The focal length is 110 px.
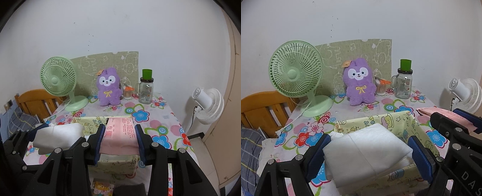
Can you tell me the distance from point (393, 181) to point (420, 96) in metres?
0.47

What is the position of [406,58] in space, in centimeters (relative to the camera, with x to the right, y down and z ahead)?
(25.0, -22.6, 55.0)

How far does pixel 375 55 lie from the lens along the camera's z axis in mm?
534

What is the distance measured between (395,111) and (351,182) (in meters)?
0.39

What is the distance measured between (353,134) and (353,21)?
1.725 feet

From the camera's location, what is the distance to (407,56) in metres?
0.54

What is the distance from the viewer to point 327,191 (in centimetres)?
17.7

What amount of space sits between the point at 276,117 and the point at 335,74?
1.774 feet

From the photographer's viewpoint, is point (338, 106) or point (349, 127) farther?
point (338, 106)

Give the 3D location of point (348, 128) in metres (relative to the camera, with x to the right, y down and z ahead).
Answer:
(-0.033, 0.074, 0.263)

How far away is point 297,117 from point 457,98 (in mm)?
945

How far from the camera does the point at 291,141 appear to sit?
31.8 centimetres

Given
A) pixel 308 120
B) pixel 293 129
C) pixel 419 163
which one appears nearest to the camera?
pixel 419 163

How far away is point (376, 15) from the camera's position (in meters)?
0.43

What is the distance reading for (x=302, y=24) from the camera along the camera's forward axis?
40.4 cm

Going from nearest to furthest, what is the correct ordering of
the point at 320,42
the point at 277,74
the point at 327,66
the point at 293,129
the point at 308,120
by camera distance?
the point at 277,74 < the point at 293,129 < the point at 308,120 < the point at 320,42 < the point at 327,66

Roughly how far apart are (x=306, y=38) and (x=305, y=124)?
0.41 metres

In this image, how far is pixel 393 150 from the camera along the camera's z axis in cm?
9.1

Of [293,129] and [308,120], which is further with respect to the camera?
[308,120]

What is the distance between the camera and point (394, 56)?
542mm

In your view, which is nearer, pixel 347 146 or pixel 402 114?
pixel 347 146

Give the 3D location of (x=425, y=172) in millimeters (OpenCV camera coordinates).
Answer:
(47, 54, 57)

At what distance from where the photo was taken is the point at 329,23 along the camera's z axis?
0.43 metres
